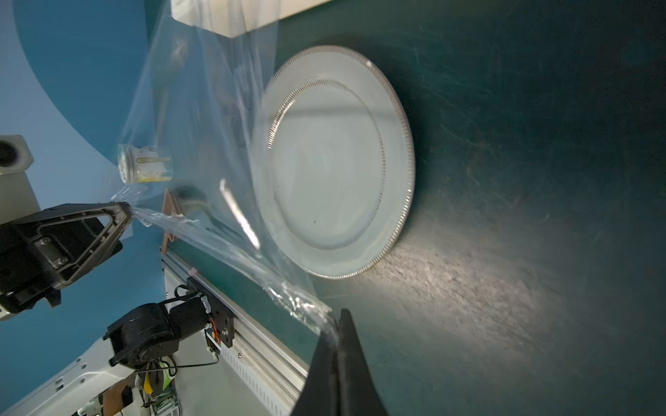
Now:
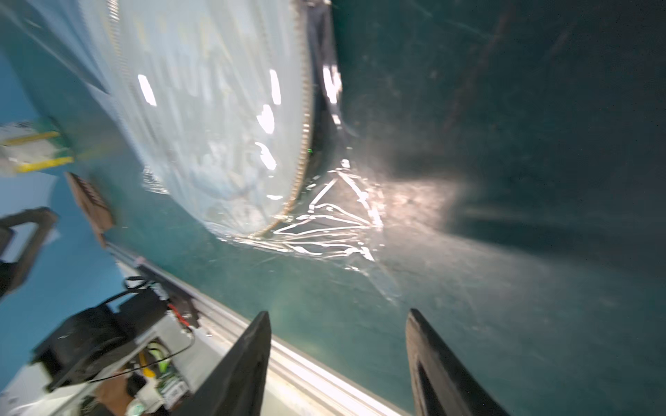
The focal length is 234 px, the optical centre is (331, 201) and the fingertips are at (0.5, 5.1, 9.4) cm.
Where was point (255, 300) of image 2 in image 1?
[302, 331]
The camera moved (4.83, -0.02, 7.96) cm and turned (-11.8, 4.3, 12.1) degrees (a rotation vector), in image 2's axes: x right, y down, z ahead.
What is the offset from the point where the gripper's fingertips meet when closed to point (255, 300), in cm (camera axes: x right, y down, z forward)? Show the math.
In image 1: (302, 331)
Lens distortion: small
Corrected for the turn = (302, 331) rotated by (11.8, -4.3, -12.1) degrees = (308, 279)
Disparity in x = 308 − 255 = 53 px
Pixels from centre = 308 − 331 = -23 px
Depth = (focal length × move right − pixels from centre × move ahead) ÷ disparity = (234 × 4.83 − (-23) × 7.96) ÷ 53 = (1130.22 − (-183.08)) ÷ 53 = 1313.3 ÷ 53 = 24.8 cm
Right of the camera ≈ -8.0 cm
Down from the camera ≈ 9.9 cm
Offset = (right, down, depth) − fingertips = (-8.0, 9.9, 24.8) − (0.5, 5.1, 9.4) = (-8.5, 4.8, 15.4) cm
Between the fingers? no
